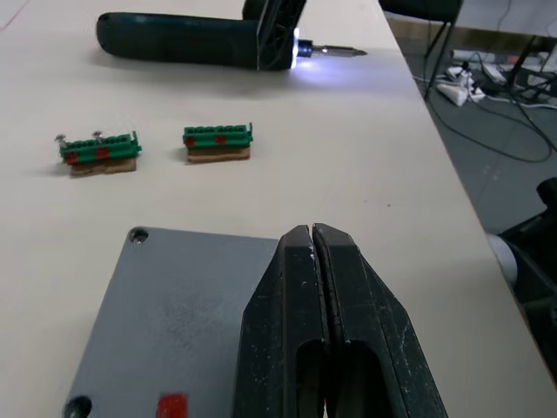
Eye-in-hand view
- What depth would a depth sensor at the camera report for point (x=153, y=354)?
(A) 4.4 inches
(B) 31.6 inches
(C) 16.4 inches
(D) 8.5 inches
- A
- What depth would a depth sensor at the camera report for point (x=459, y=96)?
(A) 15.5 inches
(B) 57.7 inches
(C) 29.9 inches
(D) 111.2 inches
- B
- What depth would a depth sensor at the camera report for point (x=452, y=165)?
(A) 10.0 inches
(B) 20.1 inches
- A
